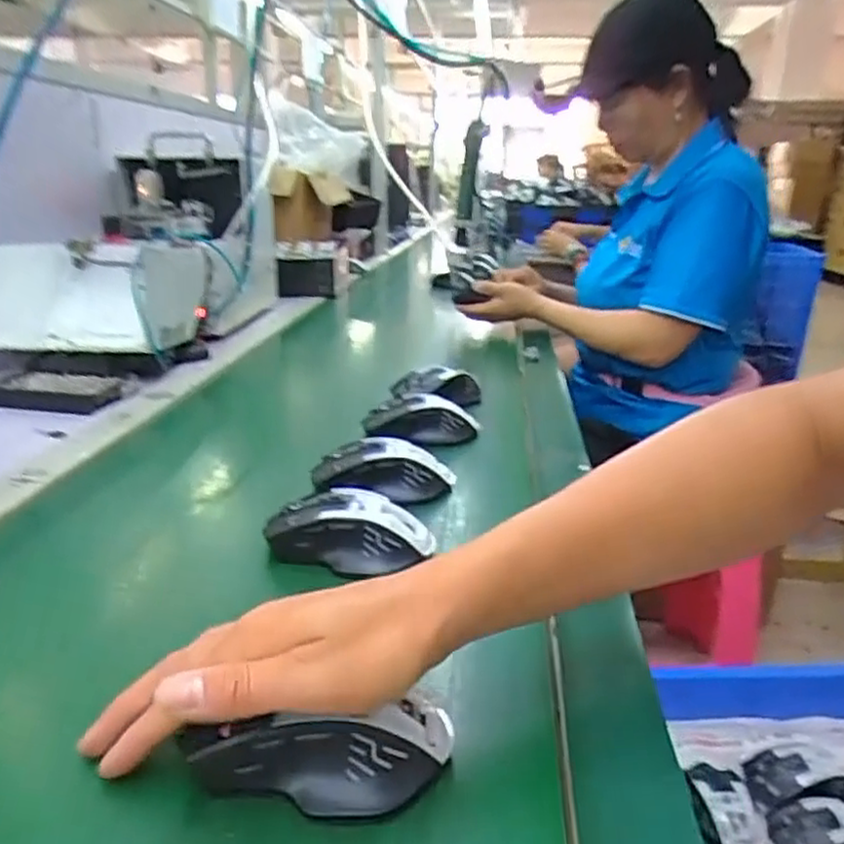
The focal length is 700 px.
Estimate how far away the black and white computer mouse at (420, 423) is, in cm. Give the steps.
Edges: (369, 414), (478, 434)
Real size ≈ 11.3 cm
Size in pixels = √((478 − 369)² + (434 − 414)²) = 111 px
Distance = focal length × real size ÷ size in pixels = 700 × 11.3 ÷ 111 = 71.3 cm
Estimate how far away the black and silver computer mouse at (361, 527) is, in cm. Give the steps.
Edges: (268, 520), (435, 552)
Real size ≈ 11.8 cm
Size in pixels = √((435 − 268)² + (552 − 520)²) = 170 px
Distance = focal length × real size ÷ size in pixels = 700 × 11.8 ÷ 170 = 48.6 cm
